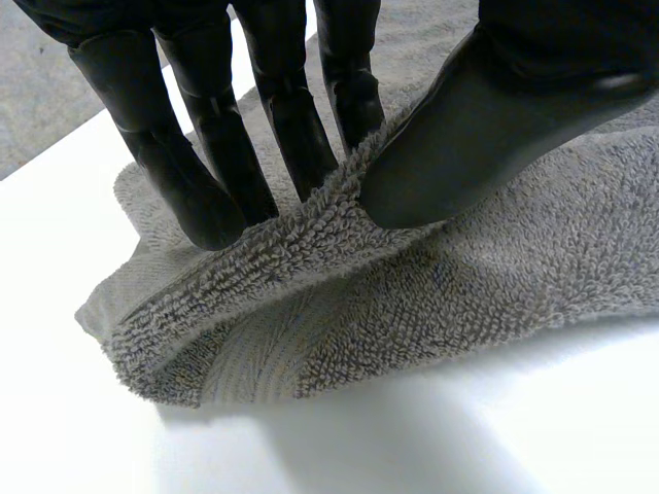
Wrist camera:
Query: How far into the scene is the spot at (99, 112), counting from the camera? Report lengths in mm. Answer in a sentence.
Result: The camera is separated from the spot at (99, 112) by 607 millimeters.
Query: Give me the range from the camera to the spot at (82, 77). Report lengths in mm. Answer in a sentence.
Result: The z-distance from the camera to the spot at (82, 77) is 578 millimeters.
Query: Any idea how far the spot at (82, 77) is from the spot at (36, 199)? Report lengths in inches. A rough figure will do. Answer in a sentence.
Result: Between the spot at (82, 77) and the spot at (36, 199), the distance is 8 inches.
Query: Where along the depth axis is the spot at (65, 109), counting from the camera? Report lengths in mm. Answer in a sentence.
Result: Along the camera's viewing axis, the spot at (65, 109) is 580 millimeters out.
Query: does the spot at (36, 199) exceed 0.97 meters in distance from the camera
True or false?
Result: false
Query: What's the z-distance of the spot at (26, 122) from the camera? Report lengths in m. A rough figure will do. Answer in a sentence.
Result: From the viewpoint of this photo, the spot at (26, 122) is 0.56 meters away.
